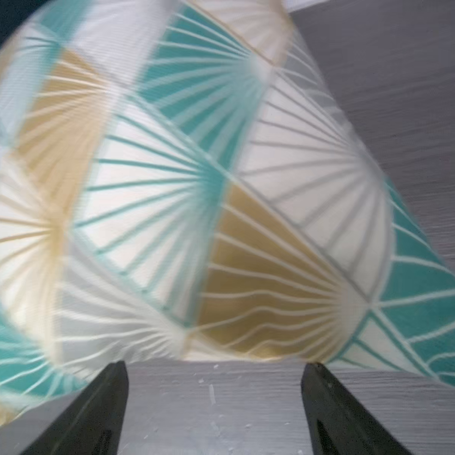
Q: Q: how far are the fingertips from the patterned pillow at 184,198?
A: 6.5 centimeters
